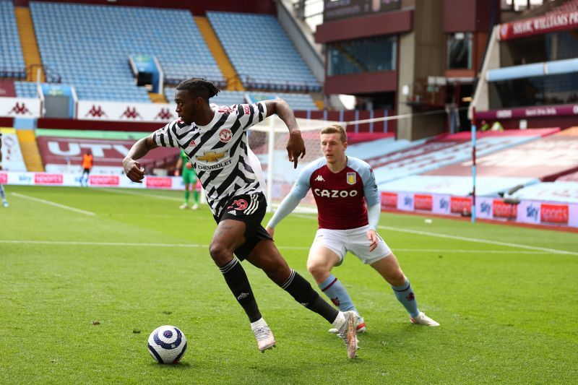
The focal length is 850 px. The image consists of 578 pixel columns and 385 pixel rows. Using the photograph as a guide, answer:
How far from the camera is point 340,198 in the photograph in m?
7.20

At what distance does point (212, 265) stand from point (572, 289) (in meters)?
4.70

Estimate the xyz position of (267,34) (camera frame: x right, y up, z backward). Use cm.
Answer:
(-149, 1104, -5928)

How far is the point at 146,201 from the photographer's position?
29516 mm

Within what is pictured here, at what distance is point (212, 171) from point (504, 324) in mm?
3283

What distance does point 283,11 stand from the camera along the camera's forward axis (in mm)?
60375

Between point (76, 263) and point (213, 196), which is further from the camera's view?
point (76, 263)

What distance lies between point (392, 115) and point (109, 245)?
31.8 meters

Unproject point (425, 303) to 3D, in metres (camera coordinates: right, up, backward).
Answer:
(1.45, -1.17, -9.01)

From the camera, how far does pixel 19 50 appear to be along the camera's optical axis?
5103cm

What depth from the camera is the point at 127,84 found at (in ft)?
167

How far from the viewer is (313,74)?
5656cm

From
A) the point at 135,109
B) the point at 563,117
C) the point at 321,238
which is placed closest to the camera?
the point at 321,238

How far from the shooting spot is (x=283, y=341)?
21.8 feet

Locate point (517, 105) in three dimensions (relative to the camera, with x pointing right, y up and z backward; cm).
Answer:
(1051, 399, -3906)

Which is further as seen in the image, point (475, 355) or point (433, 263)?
point (433, 263)

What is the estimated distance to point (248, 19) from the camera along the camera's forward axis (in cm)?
6006

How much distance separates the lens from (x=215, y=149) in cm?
598

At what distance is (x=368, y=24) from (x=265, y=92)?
11.2m

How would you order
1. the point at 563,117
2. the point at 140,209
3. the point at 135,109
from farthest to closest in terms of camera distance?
1. the point at 135,109
2. the point at 563,117
3. the point at 140,209

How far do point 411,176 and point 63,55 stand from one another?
26.7 m

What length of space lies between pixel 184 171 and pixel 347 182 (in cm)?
1787

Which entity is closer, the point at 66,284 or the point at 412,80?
the point at 66,284
